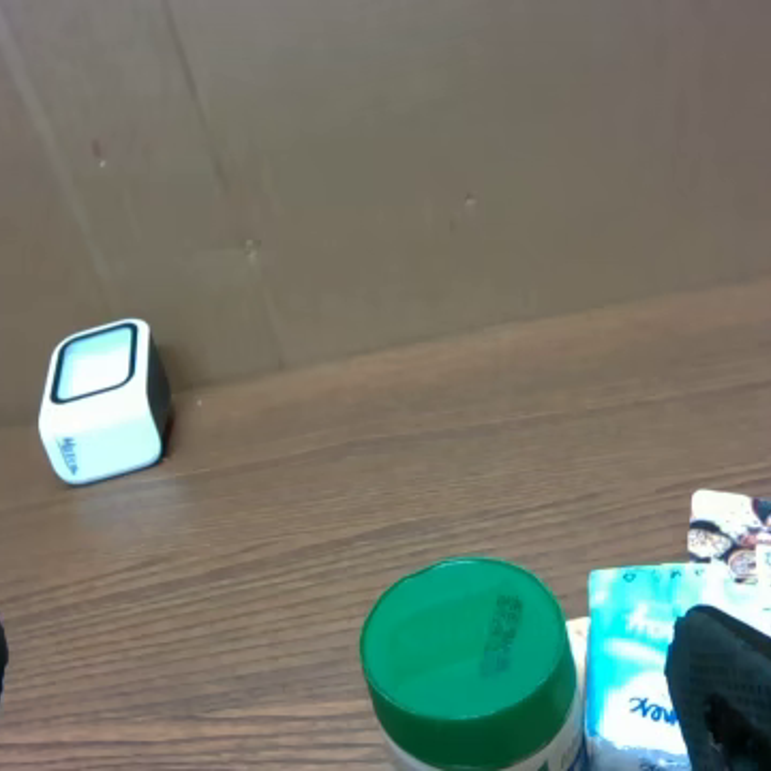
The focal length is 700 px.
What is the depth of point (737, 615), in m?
0.230
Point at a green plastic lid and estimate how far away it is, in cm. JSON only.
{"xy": [467, 664], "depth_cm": 20.7}
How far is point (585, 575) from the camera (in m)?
0.336
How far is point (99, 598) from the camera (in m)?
0.421
